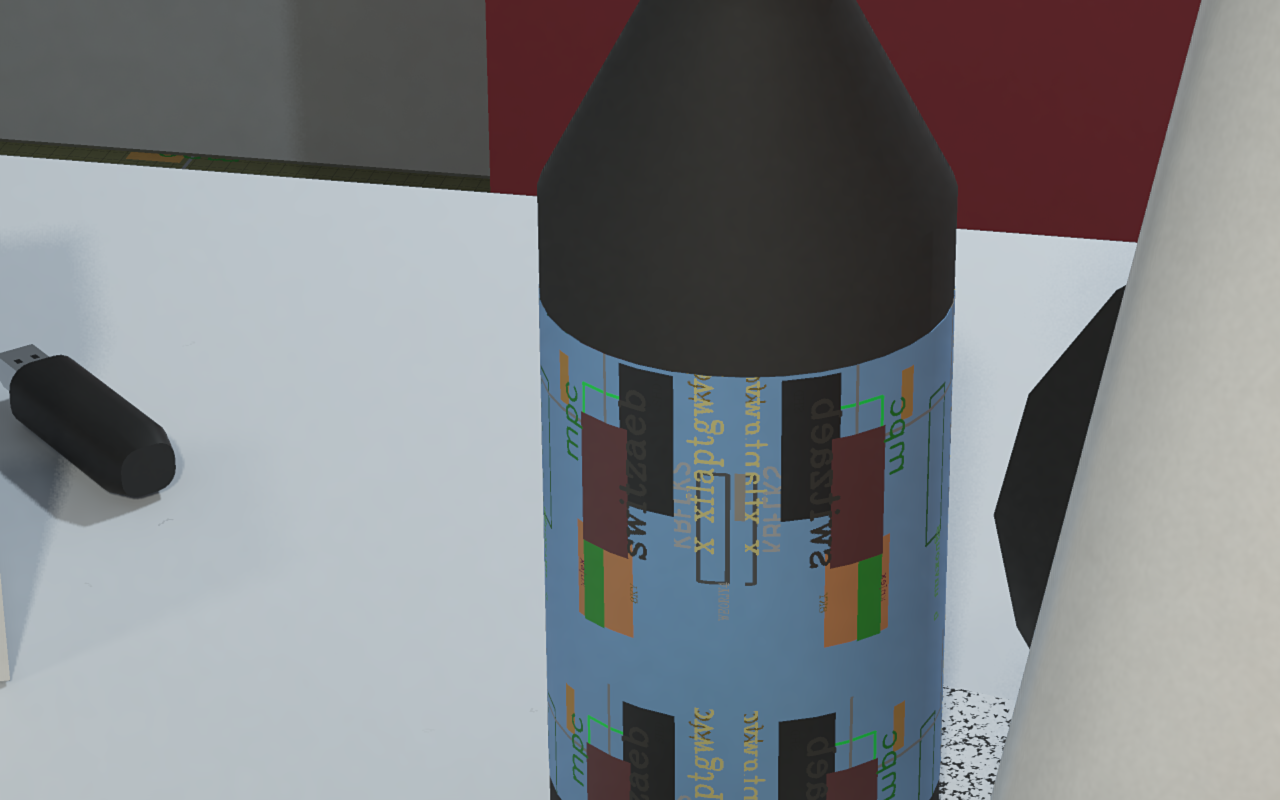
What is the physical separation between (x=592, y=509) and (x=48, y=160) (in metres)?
0.33

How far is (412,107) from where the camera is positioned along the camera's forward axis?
2695 mm

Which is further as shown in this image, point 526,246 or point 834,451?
point 526,246

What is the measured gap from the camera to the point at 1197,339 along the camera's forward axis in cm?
32.1

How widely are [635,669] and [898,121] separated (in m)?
0.09

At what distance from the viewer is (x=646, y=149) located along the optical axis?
536mm

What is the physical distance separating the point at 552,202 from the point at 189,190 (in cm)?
30.4

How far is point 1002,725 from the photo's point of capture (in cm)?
63.8

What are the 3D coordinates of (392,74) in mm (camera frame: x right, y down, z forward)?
(-171, -225, 2687)

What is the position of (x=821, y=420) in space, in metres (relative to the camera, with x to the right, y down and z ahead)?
(0.025, 0.003, 0.542)

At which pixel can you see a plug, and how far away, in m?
(87, 422), 0.713 m

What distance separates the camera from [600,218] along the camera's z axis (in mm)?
539

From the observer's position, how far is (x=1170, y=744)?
322 mm

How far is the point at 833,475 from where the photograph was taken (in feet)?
1.79

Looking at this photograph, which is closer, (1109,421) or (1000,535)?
(1109,421)

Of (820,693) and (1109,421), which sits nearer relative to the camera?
(1109,421)

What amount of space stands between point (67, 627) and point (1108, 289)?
23.7 centimetres

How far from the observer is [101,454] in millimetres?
708
